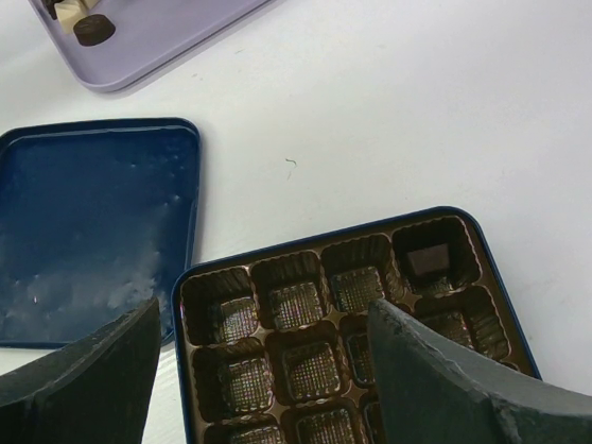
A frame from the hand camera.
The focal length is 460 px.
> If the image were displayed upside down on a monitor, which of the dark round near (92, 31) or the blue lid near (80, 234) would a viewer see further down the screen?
The dark round
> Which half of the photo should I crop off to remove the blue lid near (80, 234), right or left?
Left
